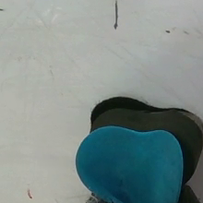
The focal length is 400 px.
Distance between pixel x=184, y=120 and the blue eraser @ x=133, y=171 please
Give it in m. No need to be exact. Close to 0.02 m.
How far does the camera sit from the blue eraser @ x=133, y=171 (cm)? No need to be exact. Roughly 11 cm.
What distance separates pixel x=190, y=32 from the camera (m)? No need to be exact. Approximately 0.11 m.
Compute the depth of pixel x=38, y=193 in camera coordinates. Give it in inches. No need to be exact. The camera is 7 in from pixel x=38, y=193.
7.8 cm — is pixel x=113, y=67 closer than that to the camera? No
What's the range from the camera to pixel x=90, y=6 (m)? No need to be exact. That's 0.12 m.
